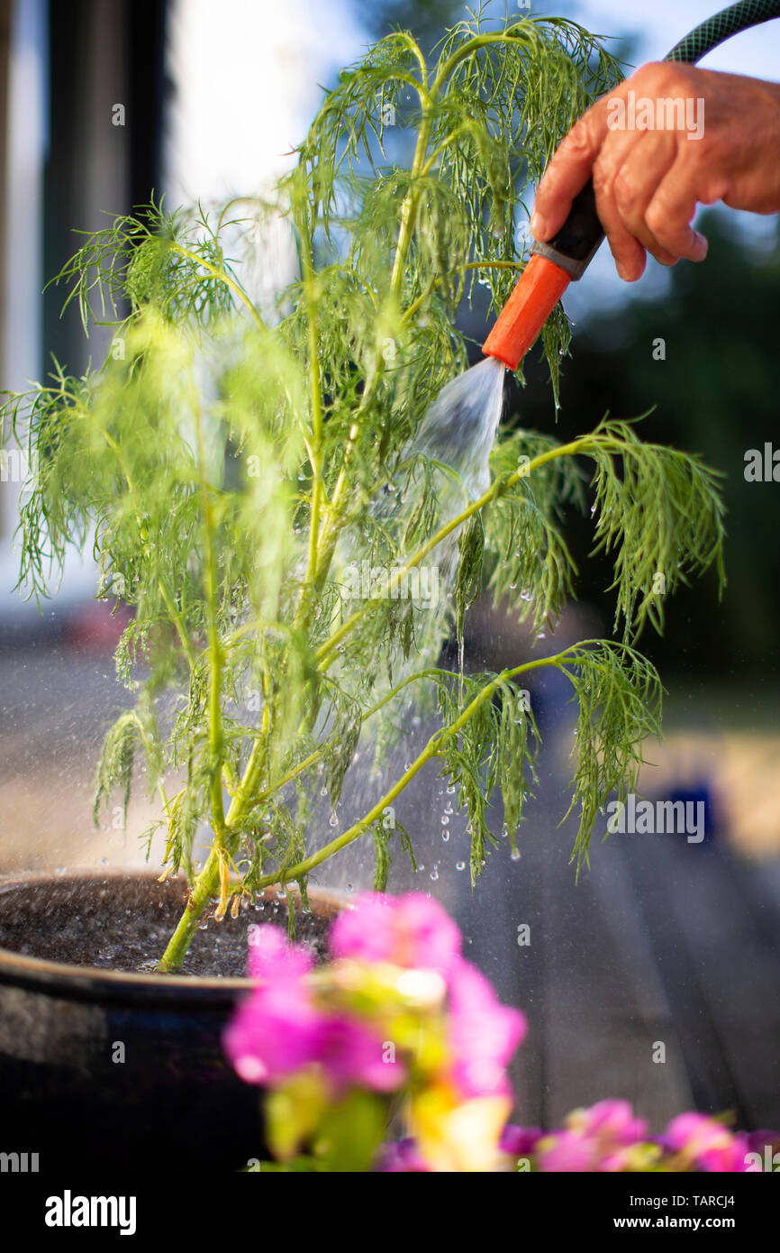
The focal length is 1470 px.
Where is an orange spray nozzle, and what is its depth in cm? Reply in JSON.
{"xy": [526, 311], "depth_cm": 74.9}
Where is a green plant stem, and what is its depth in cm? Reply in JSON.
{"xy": [406, 776], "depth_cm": 80.8}
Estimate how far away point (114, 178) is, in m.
0.936
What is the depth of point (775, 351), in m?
0.963
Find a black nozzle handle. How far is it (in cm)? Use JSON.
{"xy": [575, 236], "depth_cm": 74.8}
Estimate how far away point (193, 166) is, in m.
0.941
